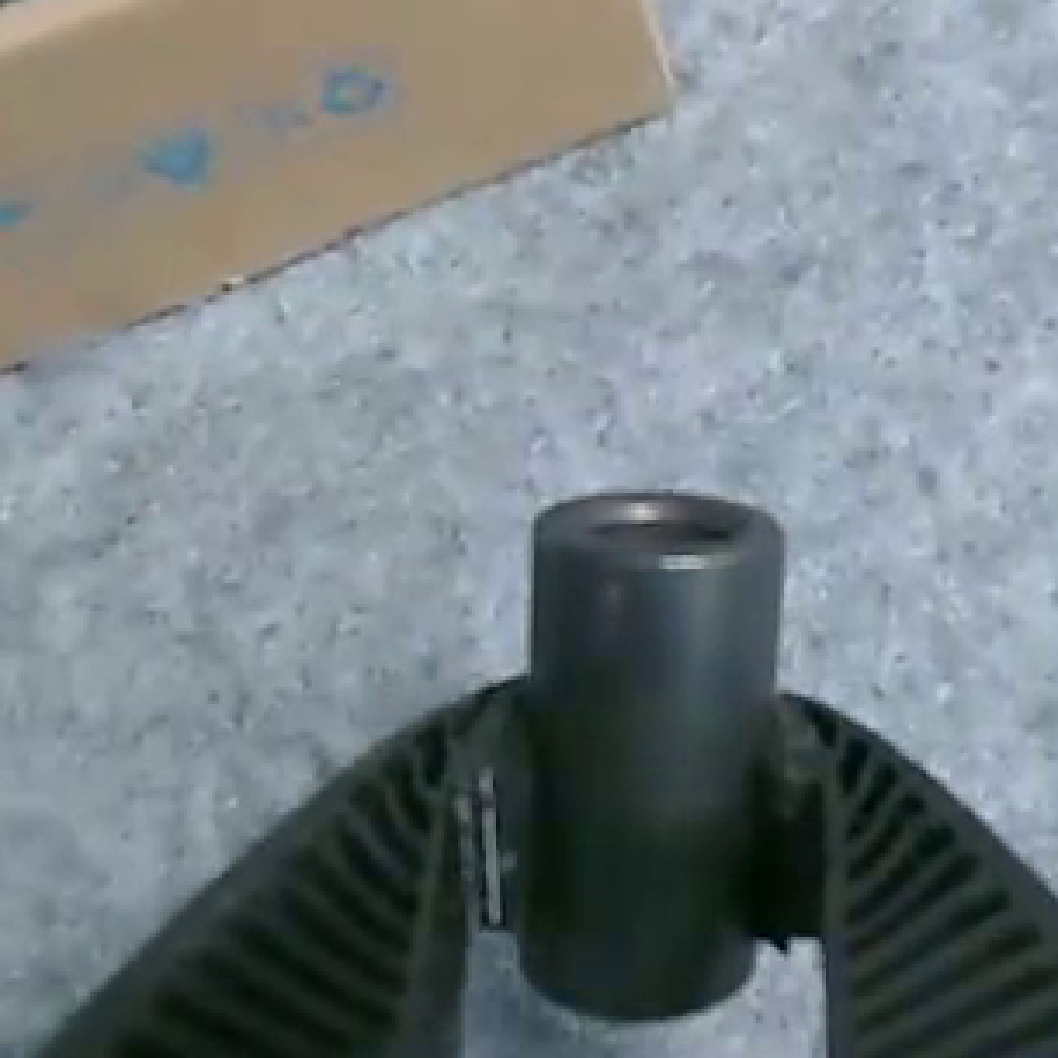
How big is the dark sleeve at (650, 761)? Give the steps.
Real size ≈ 4.1 cm
Endpoints: (642, 1018), (660, 495)
Apparent size = sqrt((660 - 642)^2 + (1018 - 495)^2) = 523 px
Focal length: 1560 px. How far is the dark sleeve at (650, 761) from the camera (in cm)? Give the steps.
Distance = focal length * real size / apparent size = 1560 * 4.1 / 523 = 12.2 cm
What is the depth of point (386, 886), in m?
0.101
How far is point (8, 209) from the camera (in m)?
0.188
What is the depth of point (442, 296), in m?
0.203
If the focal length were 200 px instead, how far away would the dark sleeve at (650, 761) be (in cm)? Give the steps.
Distance = focal length * real size / apparent size = 200 * 4.1 / 523 = 1.6 cm
